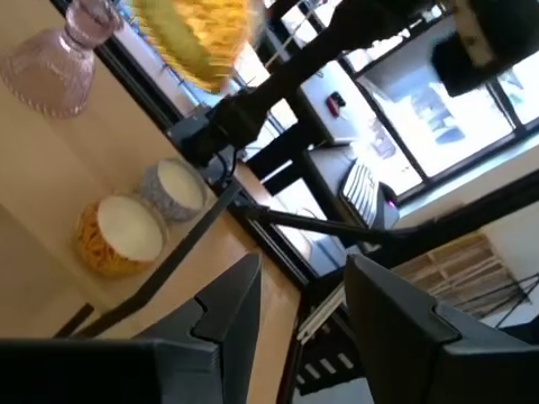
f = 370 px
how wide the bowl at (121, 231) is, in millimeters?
63 mm.
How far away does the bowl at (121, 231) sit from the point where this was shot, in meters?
0.255 m.
